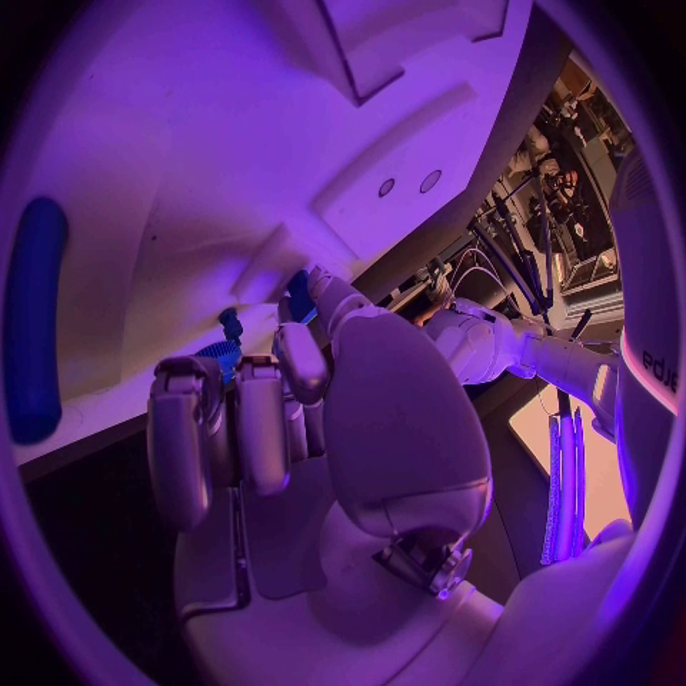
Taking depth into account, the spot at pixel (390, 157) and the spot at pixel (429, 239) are 11.1 in apart.
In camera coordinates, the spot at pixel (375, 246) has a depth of 6.9 in.
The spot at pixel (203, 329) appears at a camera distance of 4.7 in.
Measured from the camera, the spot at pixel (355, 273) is 8.8 in away.
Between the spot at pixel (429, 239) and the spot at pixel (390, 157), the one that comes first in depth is the spot at pixel (390, 157).
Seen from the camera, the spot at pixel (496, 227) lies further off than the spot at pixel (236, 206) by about 20.3 in.
